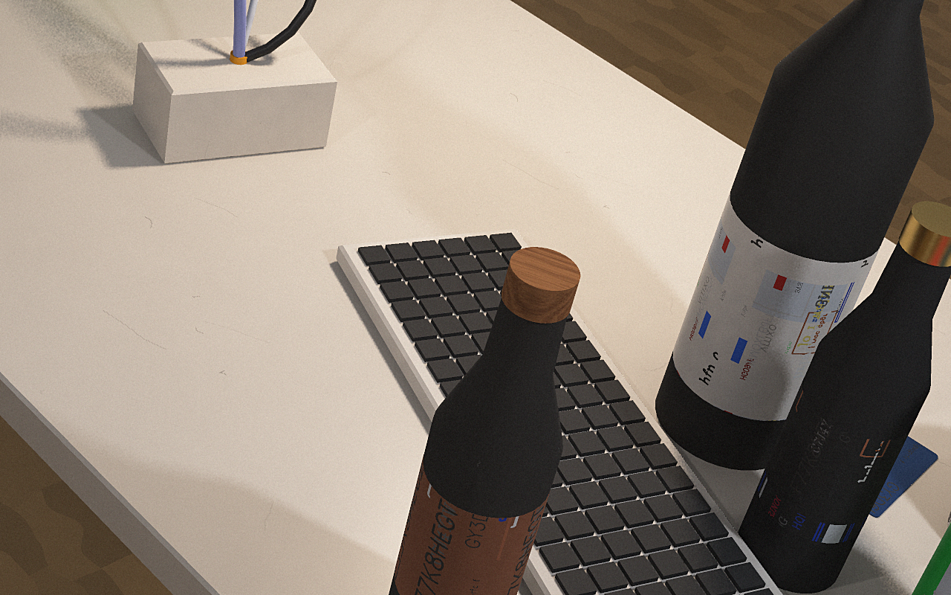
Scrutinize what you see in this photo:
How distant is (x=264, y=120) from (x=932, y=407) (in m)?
0.49

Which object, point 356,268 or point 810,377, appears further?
point 356,268

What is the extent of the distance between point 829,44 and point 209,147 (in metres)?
0.45

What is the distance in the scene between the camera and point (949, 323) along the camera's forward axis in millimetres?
1112

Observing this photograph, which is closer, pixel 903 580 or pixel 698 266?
pixel 903 580

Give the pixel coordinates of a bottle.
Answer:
[493, 445]

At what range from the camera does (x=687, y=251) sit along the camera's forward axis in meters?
1.12

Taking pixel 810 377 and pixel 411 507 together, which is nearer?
pixel 411 507

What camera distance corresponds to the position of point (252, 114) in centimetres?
107.7

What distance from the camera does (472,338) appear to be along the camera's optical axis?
96.2 cm

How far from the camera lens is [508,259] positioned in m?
1.03

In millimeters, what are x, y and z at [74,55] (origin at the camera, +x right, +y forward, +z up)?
(-293, 1157, 177)

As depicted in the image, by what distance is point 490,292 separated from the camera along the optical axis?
1.00 meters

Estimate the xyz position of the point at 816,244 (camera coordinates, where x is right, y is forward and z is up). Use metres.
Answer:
(0.182, 0.841, 0.028)

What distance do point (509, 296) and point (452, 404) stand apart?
66 mm

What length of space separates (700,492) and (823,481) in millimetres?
93

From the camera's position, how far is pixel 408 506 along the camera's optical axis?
858 mm

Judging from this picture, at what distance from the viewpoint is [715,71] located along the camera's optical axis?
316.9cm
